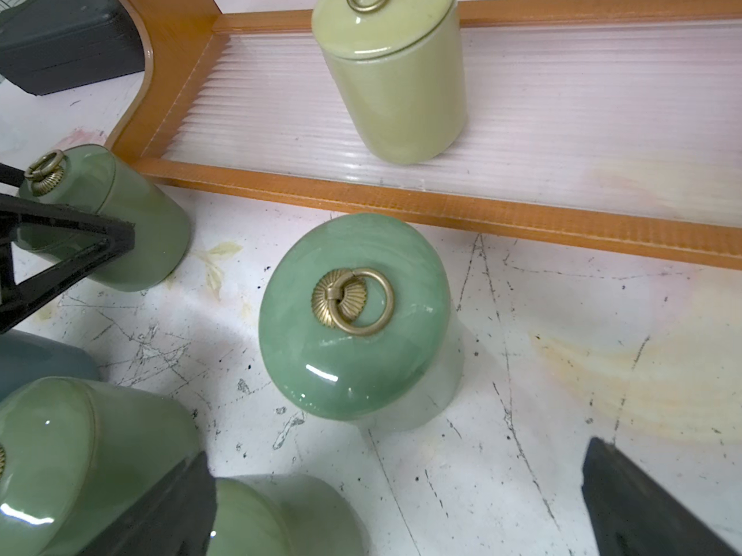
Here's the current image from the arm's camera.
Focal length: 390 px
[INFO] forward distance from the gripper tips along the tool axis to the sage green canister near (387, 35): 15 centimetres
